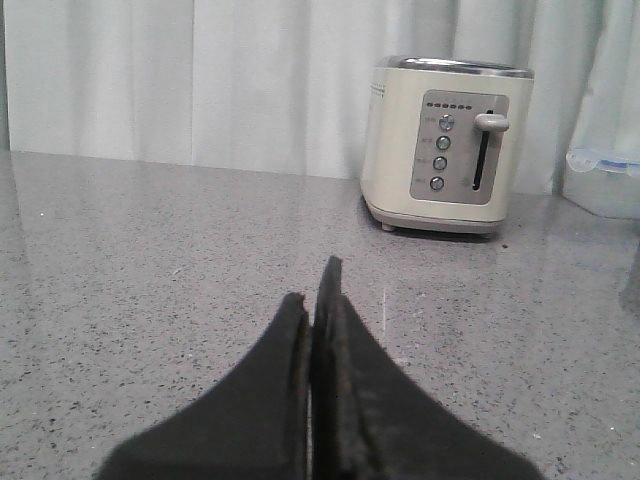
- Looking at this photo, what's the depth of point (479, 145)? A rough figure will do.
- around 0.49 metres
- In this picture, how far from the camera is point (612, 195)? A rough figure will do.
- around 0.66 metres
- What's the depth to point (333, 81)? A rough figure will do.
- around 0.74 metres
